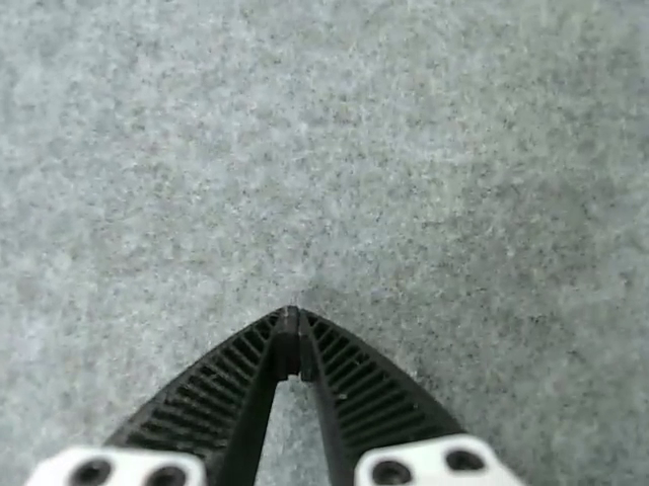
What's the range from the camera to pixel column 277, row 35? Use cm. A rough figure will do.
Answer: 14
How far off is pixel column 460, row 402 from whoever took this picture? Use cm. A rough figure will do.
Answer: 13
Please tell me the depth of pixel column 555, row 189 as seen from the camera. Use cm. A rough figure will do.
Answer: 13
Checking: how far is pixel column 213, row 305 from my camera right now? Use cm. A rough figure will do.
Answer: 13
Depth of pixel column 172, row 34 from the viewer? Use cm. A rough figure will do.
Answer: 14
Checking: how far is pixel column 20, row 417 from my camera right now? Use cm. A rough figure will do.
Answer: 14
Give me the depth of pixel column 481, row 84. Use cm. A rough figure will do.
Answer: 13
